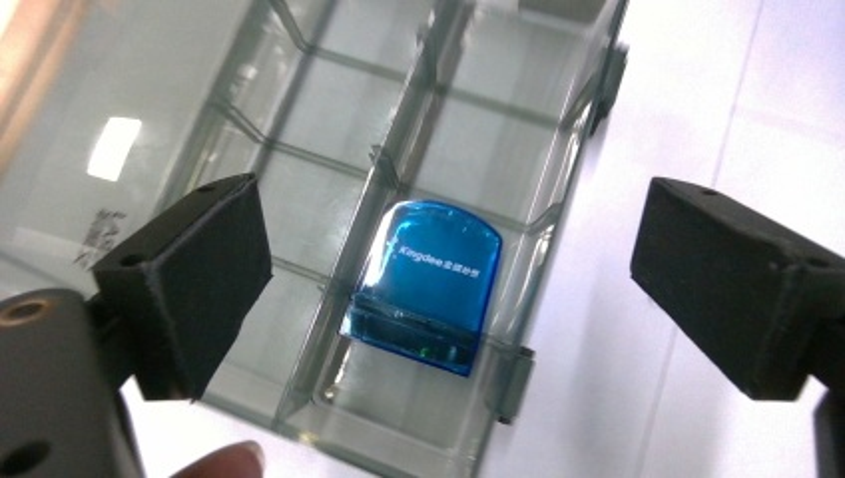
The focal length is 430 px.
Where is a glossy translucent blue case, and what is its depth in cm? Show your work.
Position in the image: (427, 287)
Edge pixels: (404, 354), (453, 205)
Size in pixels = √((453 − 404)² + (354 − 205)²) = 157 px
Real size ≈ 5.8 cm
Distance from the camera = focal length × real size / size in pixels = 430 × 5.8 / 157 = 15.9 cm
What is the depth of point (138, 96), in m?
0.206
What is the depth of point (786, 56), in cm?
19.2
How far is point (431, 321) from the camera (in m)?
0.157
